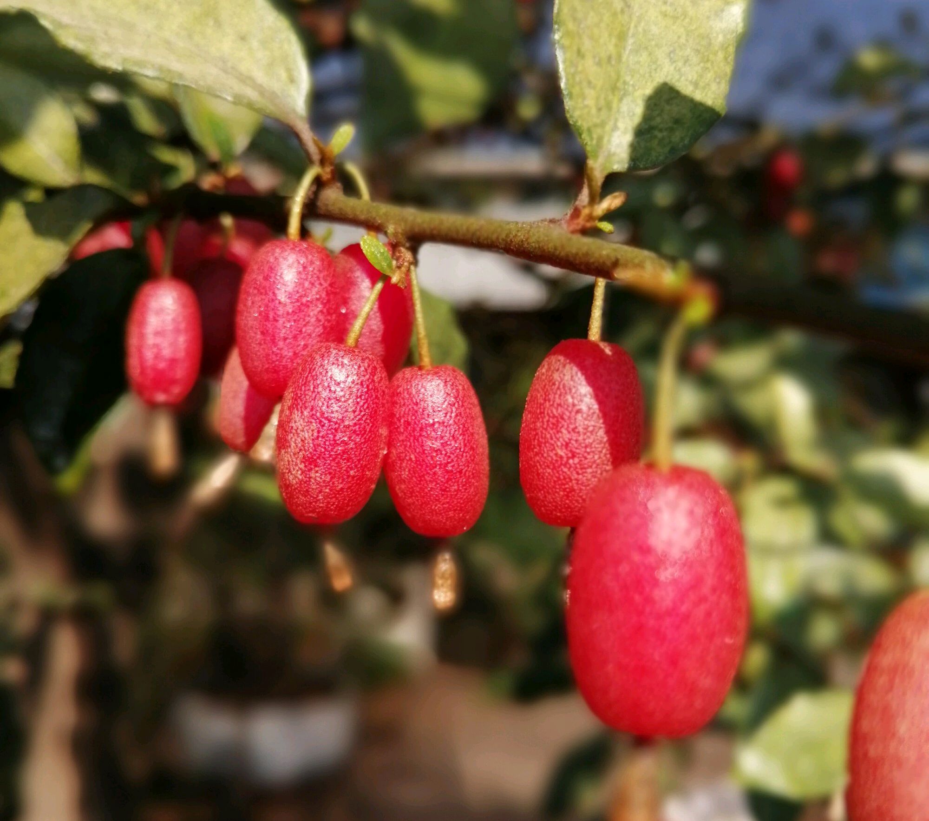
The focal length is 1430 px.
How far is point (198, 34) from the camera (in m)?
0.122
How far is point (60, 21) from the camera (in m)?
0.115
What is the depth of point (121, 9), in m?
0.119
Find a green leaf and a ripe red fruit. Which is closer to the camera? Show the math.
Green leaf: pixel (75, 352), depth ≈ 14.5 cm
Ripe red fruit: pixel (657, 599), depth ≈ 10.0 cm
Comparison: 10.0 < 14.5
Answer: ripe red fruit
